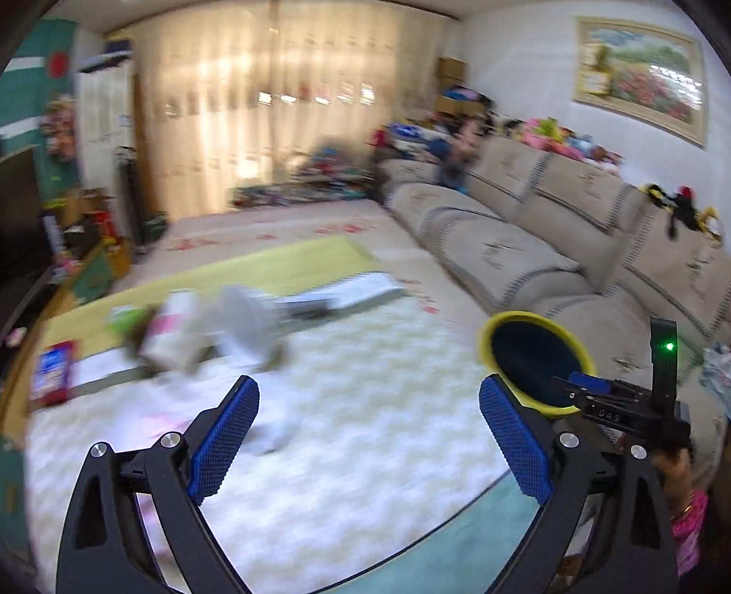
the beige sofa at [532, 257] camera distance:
43.7 inches.
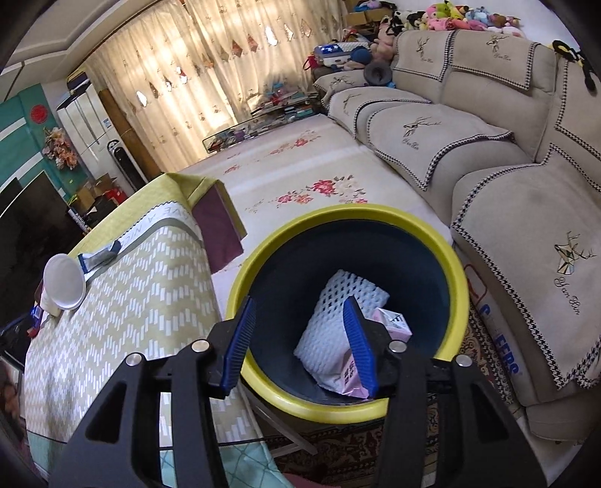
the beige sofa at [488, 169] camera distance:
20.4 inches.
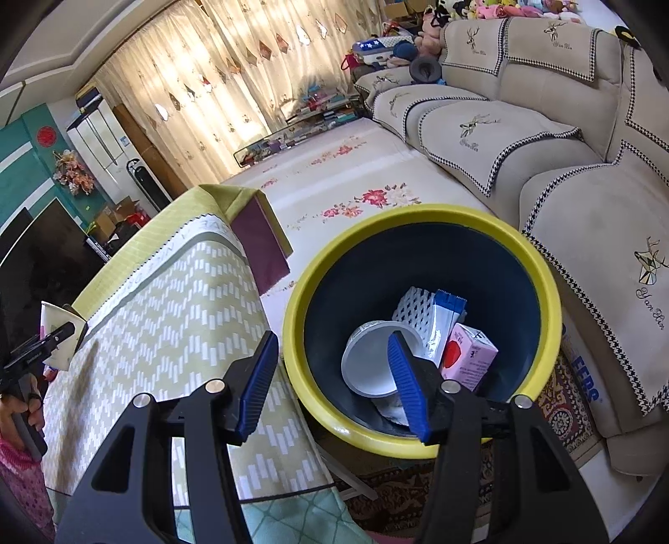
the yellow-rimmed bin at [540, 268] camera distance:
6.1 inches.
